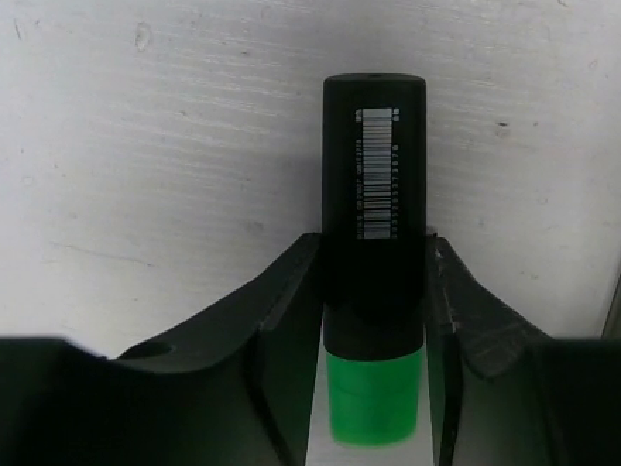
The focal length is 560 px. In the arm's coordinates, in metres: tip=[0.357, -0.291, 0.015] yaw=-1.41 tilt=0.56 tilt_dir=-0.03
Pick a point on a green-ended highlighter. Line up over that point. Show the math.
Green-ended highlighter: pixel (374, 124)
Where the gripper would land: (374, 248)
Gap right in the picture ≈ 0.000 m
Gap up in the picture ≈ 0.036 m
Picture right, in the arm's axes = (cos(yaw), sin(yaw)) = (cos(-1.41), sin(-1.41)) = (0.160, -0.987)
Picture up, in the arm's axes = (-sin(yaw), cos(yaw)) = (0.987, 0.160)
Move = gap right × picture right + gap up × picture up = 0.000 × (0.160, -0.987) + 0.036 × (0.987, 0.160) = (0.036, 0.006) m
Goal = tip + move = (0.357, -0.291) + (0.036, 0.006) = (0.393, -0.285) m
Distance to move = √(0.036² + 0.006²) = 0.036 m
Lined up before moving (within 0.02 m)? 0.036 ≥ 0.02, so no
